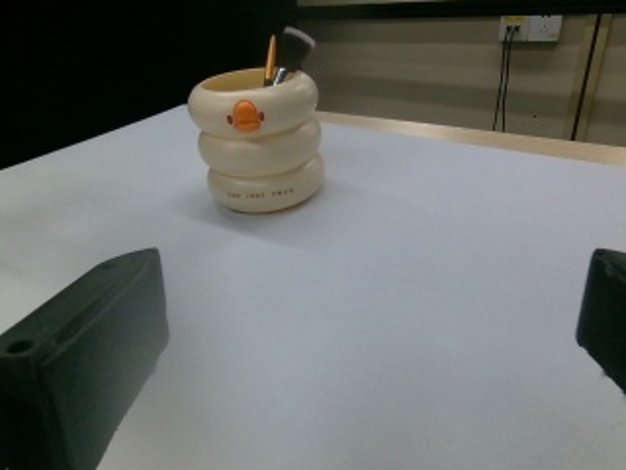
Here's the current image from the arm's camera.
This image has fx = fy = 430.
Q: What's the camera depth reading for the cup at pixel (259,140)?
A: approximately 31.1 centimetres
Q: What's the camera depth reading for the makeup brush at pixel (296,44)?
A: approximately 33.7 centimetres
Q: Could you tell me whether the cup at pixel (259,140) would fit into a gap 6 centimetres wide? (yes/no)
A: no
